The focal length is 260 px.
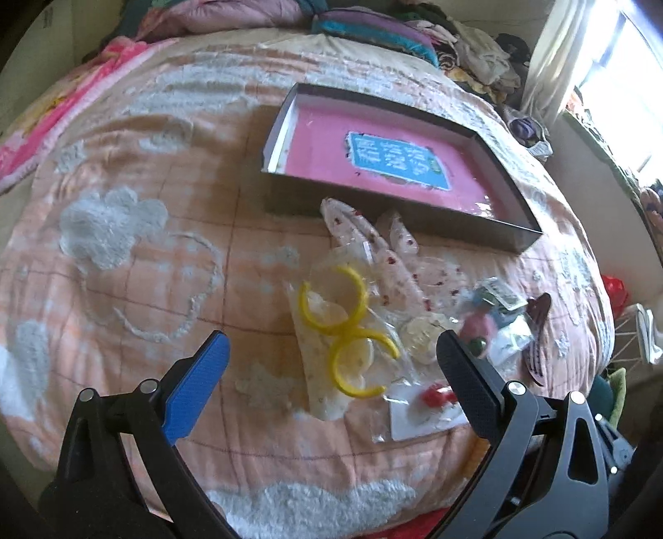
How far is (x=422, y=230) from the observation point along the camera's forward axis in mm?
215

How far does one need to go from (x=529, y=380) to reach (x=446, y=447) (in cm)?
11.5

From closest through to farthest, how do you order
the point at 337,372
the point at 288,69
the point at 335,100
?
the point at 337,372 → the point at 335,100 → the point at 288,69

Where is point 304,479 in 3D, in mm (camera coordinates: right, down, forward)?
(-16, 133, 116)

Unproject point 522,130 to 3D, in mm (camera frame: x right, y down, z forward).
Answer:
(1139, -793, 1034)

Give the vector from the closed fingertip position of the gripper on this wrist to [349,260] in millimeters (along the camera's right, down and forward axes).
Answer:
(10, -37, 6)

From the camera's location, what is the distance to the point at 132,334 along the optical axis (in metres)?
0.128

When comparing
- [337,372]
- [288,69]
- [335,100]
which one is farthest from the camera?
[288,69]

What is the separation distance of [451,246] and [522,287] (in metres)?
0.108

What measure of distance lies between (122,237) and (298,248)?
0.491ft

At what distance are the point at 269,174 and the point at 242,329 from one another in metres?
0.106

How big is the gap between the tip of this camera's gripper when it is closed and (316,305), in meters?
0.016

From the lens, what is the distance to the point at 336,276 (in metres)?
0.135

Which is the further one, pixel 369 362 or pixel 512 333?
pixel 512 333

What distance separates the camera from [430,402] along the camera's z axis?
13.9 cm

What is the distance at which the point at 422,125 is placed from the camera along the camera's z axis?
0.335 metres

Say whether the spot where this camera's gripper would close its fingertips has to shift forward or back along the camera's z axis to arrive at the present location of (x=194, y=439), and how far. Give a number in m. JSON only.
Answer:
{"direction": "back", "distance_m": 0.019}

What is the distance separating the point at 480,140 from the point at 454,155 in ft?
0.224

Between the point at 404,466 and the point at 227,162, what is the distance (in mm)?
296

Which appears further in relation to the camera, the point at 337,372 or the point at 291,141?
the point at 291,141

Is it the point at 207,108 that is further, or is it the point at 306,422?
the point at 207,108

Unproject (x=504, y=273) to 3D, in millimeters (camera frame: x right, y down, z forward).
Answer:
(186, 9, 227)

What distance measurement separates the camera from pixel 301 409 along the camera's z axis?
0.448 feet

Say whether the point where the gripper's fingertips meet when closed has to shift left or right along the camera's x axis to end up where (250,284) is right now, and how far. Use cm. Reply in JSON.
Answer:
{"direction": "left", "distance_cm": 5.4}

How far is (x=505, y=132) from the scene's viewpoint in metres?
0.524

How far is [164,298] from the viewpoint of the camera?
0.472ft

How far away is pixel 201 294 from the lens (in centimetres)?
15.2
